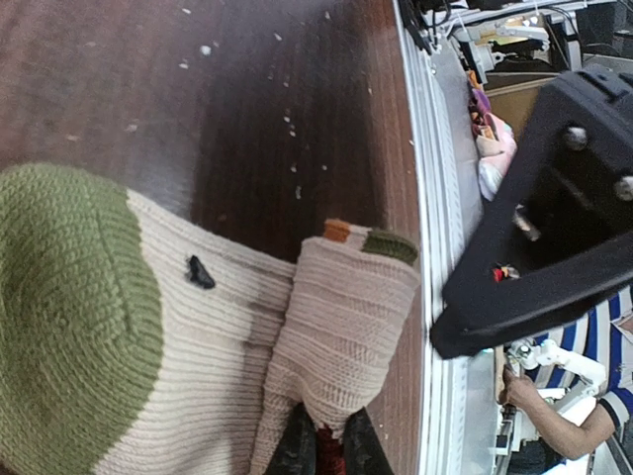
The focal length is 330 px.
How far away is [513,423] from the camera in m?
0.676

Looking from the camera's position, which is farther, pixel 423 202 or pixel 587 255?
pixel 423 202

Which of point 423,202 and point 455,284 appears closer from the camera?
point 455,284

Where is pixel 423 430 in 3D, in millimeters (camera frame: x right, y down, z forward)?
(71, 131, 207)

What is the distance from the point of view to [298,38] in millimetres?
135

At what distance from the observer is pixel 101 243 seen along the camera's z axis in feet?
0.171

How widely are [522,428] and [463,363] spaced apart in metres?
0.748

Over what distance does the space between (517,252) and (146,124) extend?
157 millimetres

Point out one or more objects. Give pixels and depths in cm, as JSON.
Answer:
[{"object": "sock", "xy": [340, 326], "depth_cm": 8.6}]

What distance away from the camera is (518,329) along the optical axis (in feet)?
0.404

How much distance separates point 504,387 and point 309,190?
1.993 feet

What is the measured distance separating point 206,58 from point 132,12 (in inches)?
1.15

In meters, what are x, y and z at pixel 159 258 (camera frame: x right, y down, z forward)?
(-0.037, 0.003, 0.069)

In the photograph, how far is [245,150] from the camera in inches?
4.03

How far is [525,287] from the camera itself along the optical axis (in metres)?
0.072

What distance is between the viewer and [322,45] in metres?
0.153

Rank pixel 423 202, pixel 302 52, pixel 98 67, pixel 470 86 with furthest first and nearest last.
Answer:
pixel 470 86, pixel 423 202, pixel 302 52, pixel 98 67

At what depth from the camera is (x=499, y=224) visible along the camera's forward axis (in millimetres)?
80
